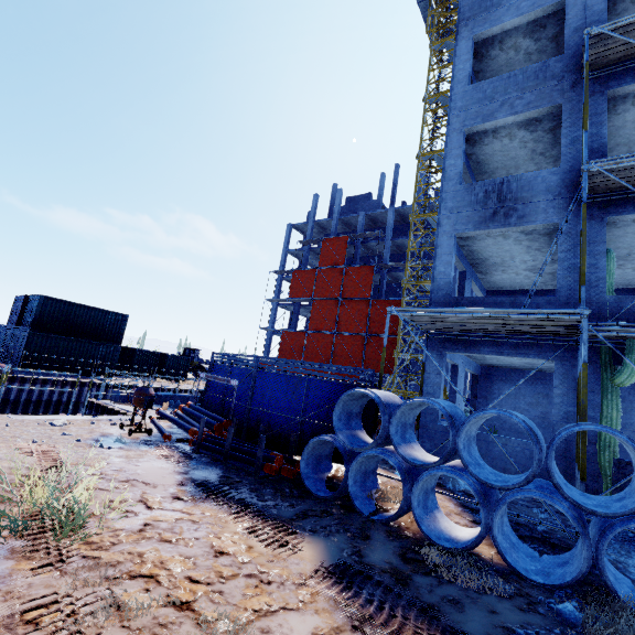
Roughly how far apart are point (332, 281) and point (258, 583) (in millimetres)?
38600

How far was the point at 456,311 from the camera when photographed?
26.9 ft

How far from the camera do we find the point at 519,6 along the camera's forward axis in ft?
40.2

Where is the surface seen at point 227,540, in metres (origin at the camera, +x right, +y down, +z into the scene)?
(-1.23, 3.07, 4.90)

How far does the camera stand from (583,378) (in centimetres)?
628

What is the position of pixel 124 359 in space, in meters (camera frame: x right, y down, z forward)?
(-16.91, 3.73, 31.42)

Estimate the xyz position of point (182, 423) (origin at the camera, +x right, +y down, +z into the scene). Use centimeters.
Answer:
(-410, 325, 1091)

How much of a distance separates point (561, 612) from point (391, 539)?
2327 millimetres

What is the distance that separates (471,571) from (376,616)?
1937mm

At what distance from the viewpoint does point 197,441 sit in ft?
29.7

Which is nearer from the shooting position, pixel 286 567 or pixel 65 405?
pixel 286 567

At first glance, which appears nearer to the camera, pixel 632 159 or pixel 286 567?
pixel 286 567

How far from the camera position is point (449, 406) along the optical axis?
658 centimetres

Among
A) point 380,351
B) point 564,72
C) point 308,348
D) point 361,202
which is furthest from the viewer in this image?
point 361,202

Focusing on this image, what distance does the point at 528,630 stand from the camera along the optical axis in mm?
3771

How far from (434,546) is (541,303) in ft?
24.0

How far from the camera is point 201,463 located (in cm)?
827

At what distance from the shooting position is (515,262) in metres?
14.4

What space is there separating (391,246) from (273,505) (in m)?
39.5

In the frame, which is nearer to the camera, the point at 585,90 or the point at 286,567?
the point at 286,567

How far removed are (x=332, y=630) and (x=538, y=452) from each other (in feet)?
12.3

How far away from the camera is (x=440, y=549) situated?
548 cm

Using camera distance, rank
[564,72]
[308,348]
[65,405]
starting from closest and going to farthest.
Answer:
[564,72] → [65,405] → [308,348]
